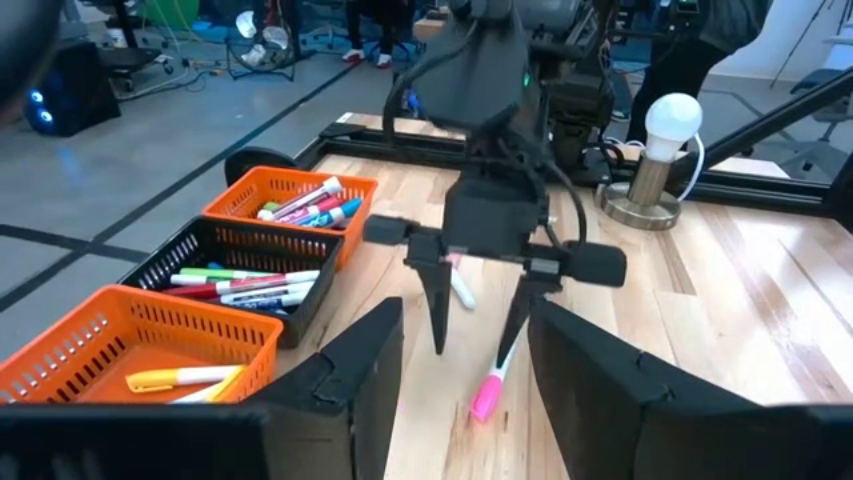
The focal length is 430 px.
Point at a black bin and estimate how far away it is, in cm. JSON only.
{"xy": [244, 246], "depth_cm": 42.6}
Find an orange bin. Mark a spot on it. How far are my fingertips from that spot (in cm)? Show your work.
Where the fingertips would meet: pixel (469, 319), depth ≈ 11.0 cm
Orange bin: pixel (135, 331), depth ≈ 34.4 cm
Forward = object depth - fingertip depth = 34.4 - 11.0 = 23.4 cm
Right of the fingertips ≈ -24.7 cm
Down from the fingertips ≈ 5.1 cm
Distance = √(forward² + right² + down²) = √(23.4² + (-24.7)² + 5.1²) = 34.4 cm
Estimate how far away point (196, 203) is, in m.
2.14
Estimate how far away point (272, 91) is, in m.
3.62
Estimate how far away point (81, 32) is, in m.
2.90
